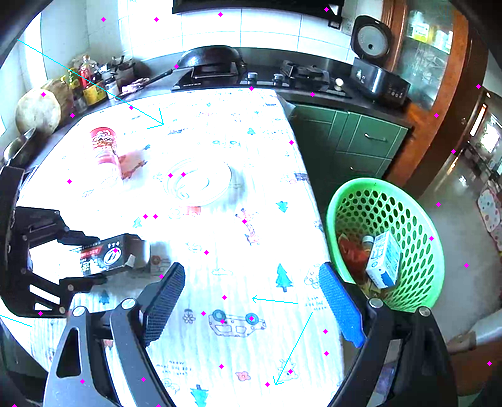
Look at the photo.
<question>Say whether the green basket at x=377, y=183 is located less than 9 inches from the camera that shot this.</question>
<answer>nope</answer>
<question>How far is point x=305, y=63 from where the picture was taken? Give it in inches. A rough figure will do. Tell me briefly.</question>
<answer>Relative to the camera, point x=305, y=63 sits at a depth of 33 inches.</answer>
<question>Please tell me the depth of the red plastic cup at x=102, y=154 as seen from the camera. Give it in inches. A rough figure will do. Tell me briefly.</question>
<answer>Along the camera's viewing axis, the red plastic cup at x=102, y=154 is 9 inches out.</answer>
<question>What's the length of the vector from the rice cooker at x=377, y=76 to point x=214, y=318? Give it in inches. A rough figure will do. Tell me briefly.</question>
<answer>The real-world distance between the rice cooker at x=377, y=76 and point x=214, y=318 is approximately 41 inches.</answer>
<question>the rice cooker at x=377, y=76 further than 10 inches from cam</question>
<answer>yep</answer>
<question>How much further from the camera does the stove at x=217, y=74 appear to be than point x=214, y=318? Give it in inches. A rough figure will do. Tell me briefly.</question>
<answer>How much farther the stove at x=217, y=74 is than point x=214, y=318 from the camera: 20 inches.</answer>
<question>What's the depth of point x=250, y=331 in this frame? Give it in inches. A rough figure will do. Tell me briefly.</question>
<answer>Measured from the camera, point x=250, y=331 is 6 inches away.</answer>
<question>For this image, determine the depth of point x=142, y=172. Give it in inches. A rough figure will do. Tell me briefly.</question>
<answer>From where the picture was taken, point x=142, y=172 is about 11 inches away.</answer>
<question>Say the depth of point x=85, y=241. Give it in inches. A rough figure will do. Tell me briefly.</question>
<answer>Looking through the camera, point x=85, y=241 is about 7 inches away.</answer>
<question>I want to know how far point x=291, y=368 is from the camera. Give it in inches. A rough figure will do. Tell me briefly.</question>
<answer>Point x=291, y=368 lies at roughly 5 inches from the camera.</answer>
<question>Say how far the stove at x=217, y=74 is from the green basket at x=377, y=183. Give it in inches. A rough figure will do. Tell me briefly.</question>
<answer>The Euclidean distance from the stove at x=217, y=74 to the green basket at x=377, y=183 measures 30 inches.</answer>
